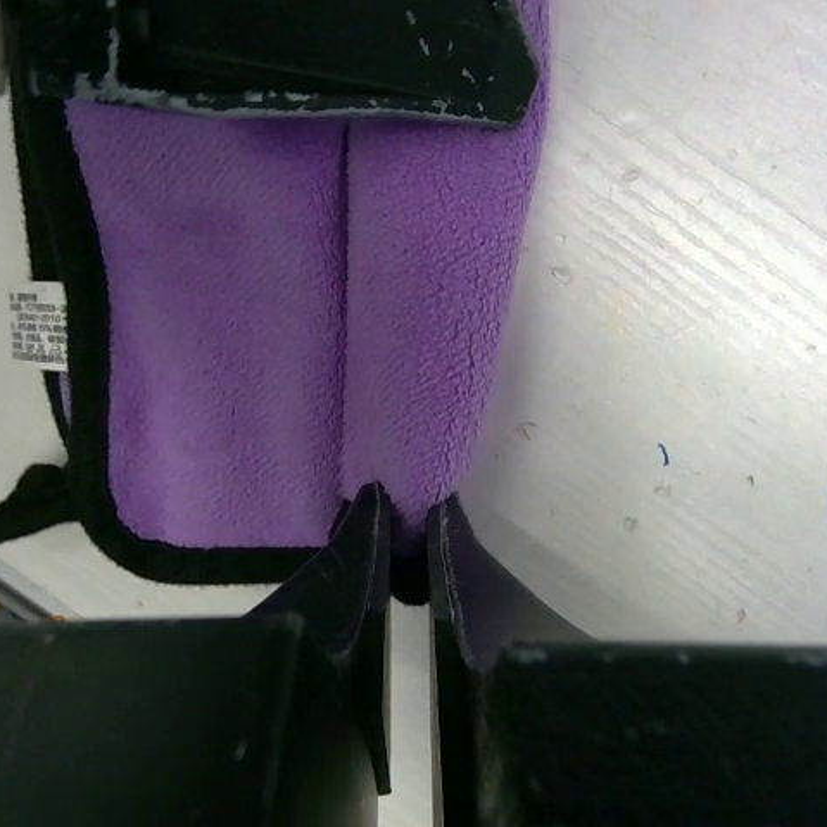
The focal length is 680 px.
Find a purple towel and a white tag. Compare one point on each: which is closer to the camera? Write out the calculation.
Purple towel: pixel (309, 273), depth ≈ 14.5 cm
White tag: pixel (37, 304), depth ≈ 16.7 cm
Compare the depths: 14.5 < 16.7
Closer to the camera: purple towel
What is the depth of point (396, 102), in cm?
11.6
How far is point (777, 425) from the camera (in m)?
0.148
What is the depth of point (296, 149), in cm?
13.8
